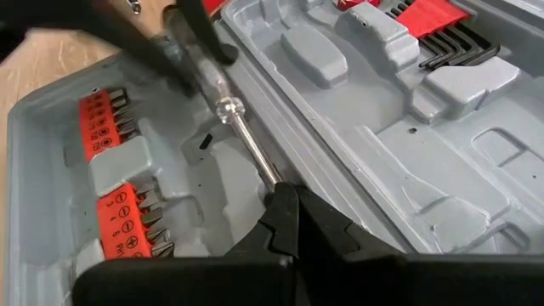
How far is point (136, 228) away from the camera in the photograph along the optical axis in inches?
4.85

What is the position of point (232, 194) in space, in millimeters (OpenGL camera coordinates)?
(-19, -19, -130)

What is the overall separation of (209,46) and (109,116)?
0.073 m

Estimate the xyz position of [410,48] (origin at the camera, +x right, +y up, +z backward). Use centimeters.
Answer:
(7.6, 5.8, -14.9)

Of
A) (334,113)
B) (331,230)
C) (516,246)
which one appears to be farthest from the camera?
(334,113)

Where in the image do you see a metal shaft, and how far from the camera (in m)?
(251, 148), 0.125 m

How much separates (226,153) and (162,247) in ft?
0.174

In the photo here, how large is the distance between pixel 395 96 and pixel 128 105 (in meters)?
0.159

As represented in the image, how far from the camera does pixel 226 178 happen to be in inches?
5.34

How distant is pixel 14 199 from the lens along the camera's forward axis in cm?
13.3

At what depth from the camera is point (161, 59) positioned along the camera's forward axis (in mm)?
154

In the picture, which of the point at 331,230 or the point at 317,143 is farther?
the point at 317,143

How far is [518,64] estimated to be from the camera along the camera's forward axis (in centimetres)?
14.7

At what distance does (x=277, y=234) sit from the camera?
0.219ft

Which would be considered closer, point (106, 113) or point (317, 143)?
point (317, 143)

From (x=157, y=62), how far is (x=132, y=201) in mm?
78

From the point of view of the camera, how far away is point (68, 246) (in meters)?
0.136

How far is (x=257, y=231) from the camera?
68 mm
